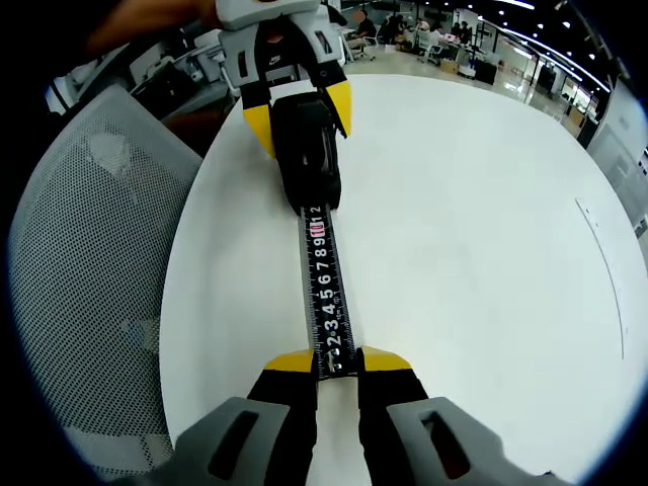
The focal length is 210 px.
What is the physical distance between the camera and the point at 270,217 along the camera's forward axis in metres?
0.183

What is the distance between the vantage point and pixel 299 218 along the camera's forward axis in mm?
179

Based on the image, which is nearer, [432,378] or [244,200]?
[432,378]

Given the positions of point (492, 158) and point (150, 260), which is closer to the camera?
point (150, 260)

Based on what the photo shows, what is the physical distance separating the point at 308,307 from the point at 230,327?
0.201 feet

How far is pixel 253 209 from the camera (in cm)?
19.0

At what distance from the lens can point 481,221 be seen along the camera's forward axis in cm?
16.6

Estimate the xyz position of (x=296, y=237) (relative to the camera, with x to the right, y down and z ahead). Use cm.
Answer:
(-3.0, -1.0, 17.1)

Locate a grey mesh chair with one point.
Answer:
(91, 262)

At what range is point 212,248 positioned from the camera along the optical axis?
0.172 meters

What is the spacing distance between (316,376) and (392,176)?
183 mm

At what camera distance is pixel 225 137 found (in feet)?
0.898

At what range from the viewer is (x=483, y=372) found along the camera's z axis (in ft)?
0.349

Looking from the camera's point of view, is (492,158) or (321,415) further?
(492,158)

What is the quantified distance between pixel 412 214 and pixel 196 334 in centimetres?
20.4

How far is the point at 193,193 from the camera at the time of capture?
21.3 centimetres

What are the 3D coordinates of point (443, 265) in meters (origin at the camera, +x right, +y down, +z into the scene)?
(0.085, 0.012, 0.149)

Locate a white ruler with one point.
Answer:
[606,258]

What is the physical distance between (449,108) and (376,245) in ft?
1.089

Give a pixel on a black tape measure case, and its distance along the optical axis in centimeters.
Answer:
(309,149), 13.6 centimeters
